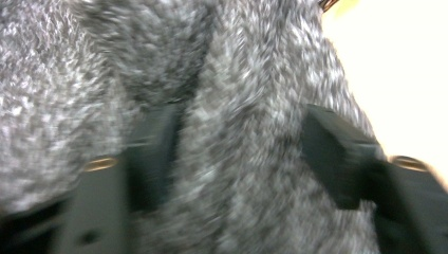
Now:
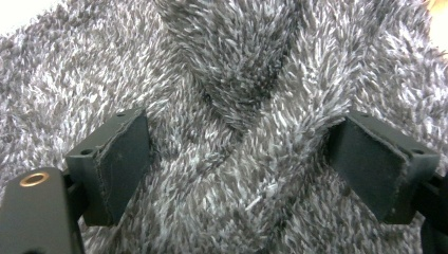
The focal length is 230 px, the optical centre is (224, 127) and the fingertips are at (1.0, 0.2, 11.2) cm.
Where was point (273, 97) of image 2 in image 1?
[198, 94]
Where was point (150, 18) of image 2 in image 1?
[74, 21]
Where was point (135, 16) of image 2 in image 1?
[56, 19]
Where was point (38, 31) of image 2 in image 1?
out of view
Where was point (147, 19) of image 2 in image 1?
[70, 22]
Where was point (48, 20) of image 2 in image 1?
out of view
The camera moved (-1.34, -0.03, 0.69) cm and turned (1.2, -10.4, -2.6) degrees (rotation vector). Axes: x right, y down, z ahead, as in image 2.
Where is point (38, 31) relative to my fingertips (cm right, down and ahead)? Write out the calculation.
Match in image 1: out of view, so can't triangulate
Estimated depth ~ 10.9 cm
Right of the camera = (x - centre x) * depth / focal length = (38 - 224) * 10.9 / 230 = -8.8 cm
Down from the camera = (y - centre y) * depth / focal length = (31 - 127) * 10.9 / 230 = -4.5 cm
From the fingertips = (right, down, depth) - fingertips = (-8.8, -4.5, 10.9) - (1.0, 0.2, 11.2) = (-9.8, -4.7, -0.3) cm
Between the fingers? no
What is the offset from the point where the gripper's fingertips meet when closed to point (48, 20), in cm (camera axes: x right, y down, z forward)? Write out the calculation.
Match in image 1: out of view, so can't triangulate
Estimated depth ~ 11.0 cm
Right of the camera = (x - centre x) * depth / focal length = (48 - 224) * 11.0 / 230 = -8.4 cm
Down from the camera = (y - centre y) * depth / focal length = (20 - 127) * 11.0 / 230 = -5.1 cm
From the fingertips = (right, down, depth) - fingertips = (-8.4, -5.1, 11.0) - (1.0, 0.2, 11.2) = (-9.4, -5.3, -0.2) cm
Between the fingers? no
